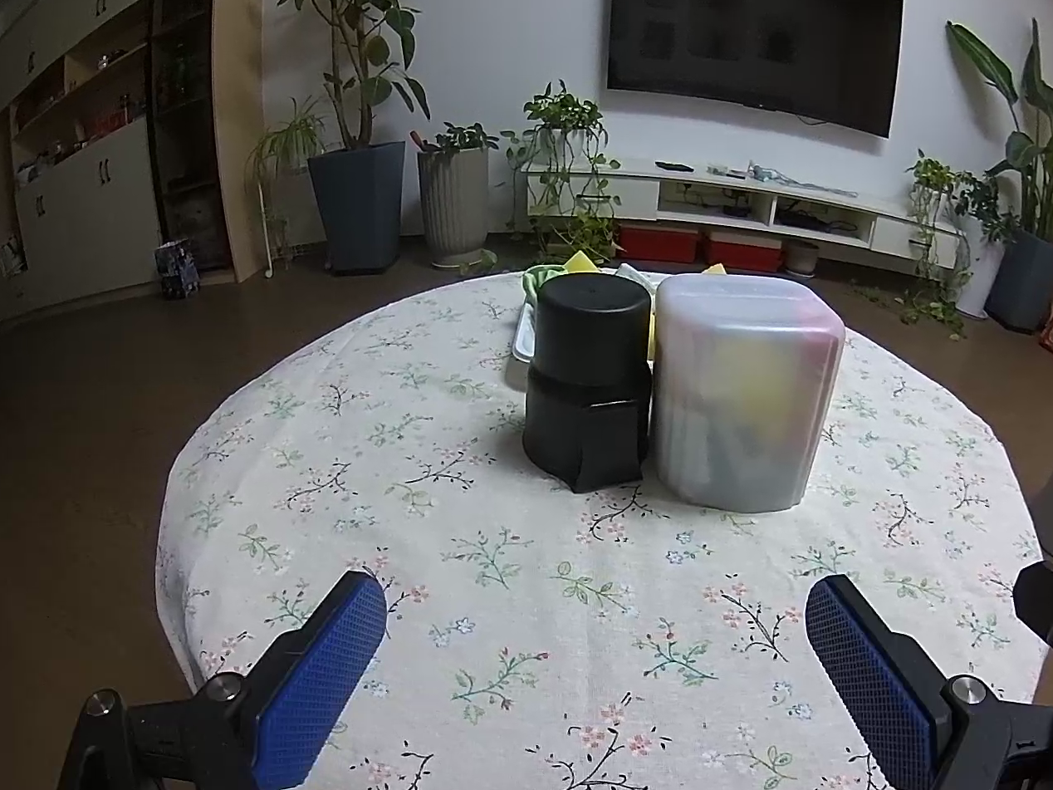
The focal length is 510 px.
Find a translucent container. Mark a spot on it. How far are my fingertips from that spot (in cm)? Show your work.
Where the fingertips would meet: pixel (592, 566), depth ≈ 13.1 cm
Translucent container: pixel (746, 360), depth ≈ 25.9 cm
Forward = object depth − fingertip depth = 25.9 − 13.1 = 12.8 cm
Right of the fingertips ≈ 8.1 cm
Down from the fingertips ≈ -7.2 cm
Distance = √(forward² + right² + down²) = √(12.8² + 8.1² + (-7.2)²) = 16.8 cm
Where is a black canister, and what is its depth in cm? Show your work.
Position in the image: (590, 380)
Edge pixels: (582, 491), (595, 274)
Apparent size = √((595 − 582)² + (491 − 274)²) = 217 px
Real size ≈ 13.5 cm
Distance = focal length × real size ÷ apparent size = 510 × 13.5 ÷ 217 = 31.7 cm
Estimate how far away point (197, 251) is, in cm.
184.2
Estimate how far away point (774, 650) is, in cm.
23.2
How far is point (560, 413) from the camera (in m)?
0.307
